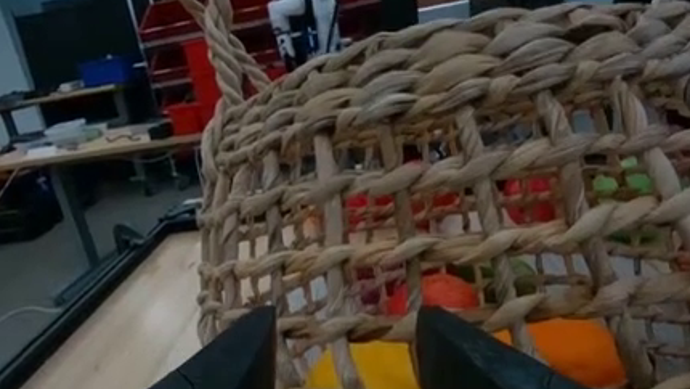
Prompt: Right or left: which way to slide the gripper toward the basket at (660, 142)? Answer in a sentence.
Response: Pretty sure it's right.

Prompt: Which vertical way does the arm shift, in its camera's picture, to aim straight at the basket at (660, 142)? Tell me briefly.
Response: Needs to go up.

